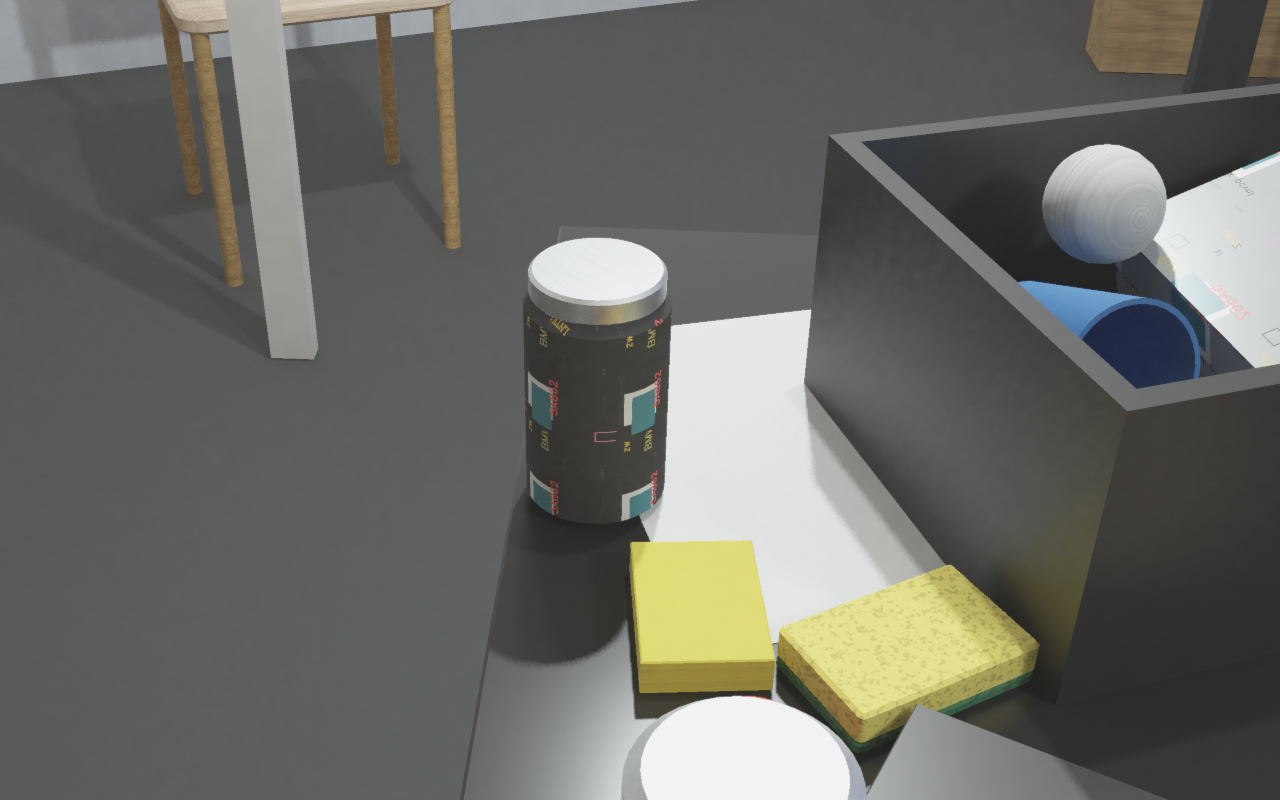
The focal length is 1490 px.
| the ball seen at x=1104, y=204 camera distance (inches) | 31.7 |
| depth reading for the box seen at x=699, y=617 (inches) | 28.8 |
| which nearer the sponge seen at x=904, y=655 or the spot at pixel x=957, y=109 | sponge seen at x=904, y=655 |
